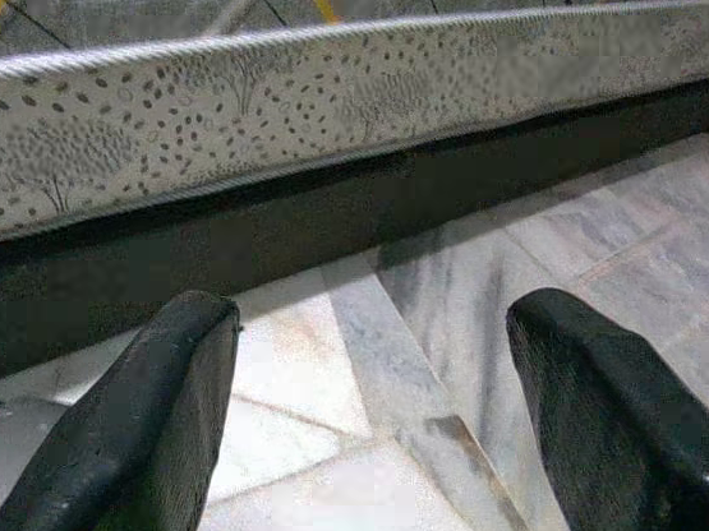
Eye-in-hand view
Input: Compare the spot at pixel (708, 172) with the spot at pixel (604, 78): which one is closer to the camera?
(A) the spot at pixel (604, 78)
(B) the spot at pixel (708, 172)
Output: (A) the spot at pixel (604, 78)
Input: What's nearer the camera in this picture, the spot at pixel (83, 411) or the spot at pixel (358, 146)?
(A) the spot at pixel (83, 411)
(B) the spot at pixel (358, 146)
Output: (A) the spot at pixel (83, 411)
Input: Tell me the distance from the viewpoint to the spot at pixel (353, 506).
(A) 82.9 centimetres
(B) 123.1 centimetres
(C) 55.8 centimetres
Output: (C) 55.8 centimetres
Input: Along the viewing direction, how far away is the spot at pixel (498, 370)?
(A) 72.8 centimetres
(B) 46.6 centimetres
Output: (A) 72.8 centimetres
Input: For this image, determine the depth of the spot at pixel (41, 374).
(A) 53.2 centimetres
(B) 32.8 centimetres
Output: (A) 53.2 centimetres
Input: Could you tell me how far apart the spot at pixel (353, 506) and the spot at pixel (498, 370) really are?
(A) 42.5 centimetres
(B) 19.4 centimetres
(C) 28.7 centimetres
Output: (C) 28.7 centimetres
